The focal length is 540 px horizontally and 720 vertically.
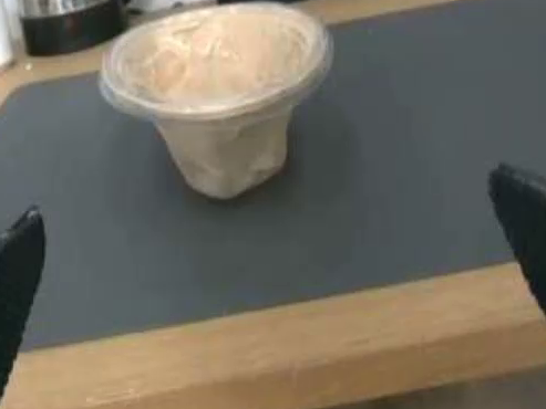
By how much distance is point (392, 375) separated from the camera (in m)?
0.238

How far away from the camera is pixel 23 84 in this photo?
616 mm

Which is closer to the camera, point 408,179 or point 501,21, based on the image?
point 408,179

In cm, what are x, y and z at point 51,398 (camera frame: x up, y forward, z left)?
(-6.5, 23.3, 9.8)

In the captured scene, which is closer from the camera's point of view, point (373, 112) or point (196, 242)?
point (196, 242)

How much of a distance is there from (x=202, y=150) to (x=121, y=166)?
129 millimetres

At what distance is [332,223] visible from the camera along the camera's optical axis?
313mm

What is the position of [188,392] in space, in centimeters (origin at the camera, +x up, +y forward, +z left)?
(-6.0, 23.0, 3.6)

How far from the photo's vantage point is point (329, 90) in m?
0.472

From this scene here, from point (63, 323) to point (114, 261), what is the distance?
47 mm

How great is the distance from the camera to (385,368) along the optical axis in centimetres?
23.7

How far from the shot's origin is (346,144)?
0.386 metres

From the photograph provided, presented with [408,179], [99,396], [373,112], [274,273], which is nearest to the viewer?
[99,396]

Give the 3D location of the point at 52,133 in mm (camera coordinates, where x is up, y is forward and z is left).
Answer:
(50, 481, 205)

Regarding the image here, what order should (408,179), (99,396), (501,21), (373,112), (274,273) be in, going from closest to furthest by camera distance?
(99,396) → (274,273) → (408,179) → (373,112) → (501,21)

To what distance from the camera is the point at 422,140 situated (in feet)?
1.237

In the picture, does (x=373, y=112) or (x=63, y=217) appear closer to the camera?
(x=63, y=217)

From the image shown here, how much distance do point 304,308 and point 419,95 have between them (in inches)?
8.96

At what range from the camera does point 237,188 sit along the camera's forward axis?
0.340 m

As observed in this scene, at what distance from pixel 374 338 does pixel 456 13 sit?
17.04 inches

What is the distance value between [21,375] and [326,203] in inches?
7.18

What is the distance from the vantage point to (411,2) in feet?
2.140

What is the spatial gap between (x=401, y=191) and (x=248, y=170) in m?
0.092
